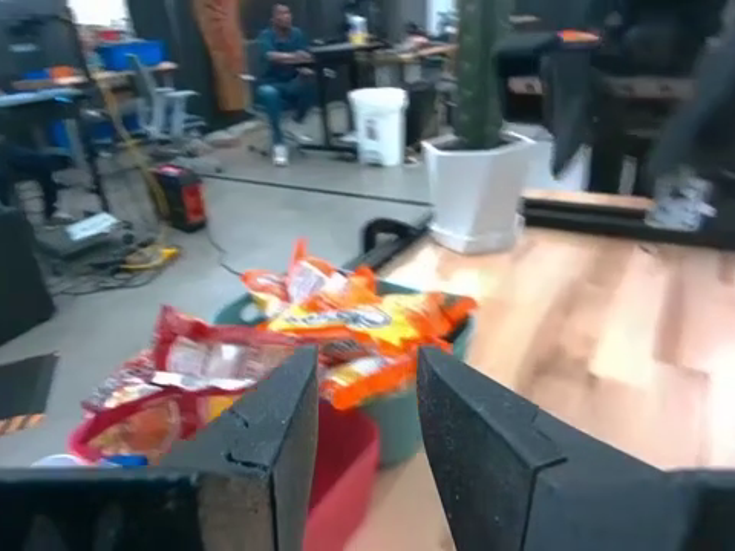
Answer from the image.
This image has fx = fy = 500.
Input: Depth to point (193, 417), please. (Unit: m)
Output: 0.283 meters
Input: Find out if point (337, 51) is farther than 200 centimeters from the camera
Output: yes
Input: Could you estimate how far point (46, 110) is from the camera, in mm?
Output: 2715 millimeters
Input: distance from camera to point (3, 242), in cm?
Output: 201.2 centimeters
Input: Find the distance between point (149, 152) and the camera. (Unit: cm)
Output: 403.3 centimeters
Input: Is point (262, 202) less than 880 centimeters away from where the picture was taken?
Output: yes
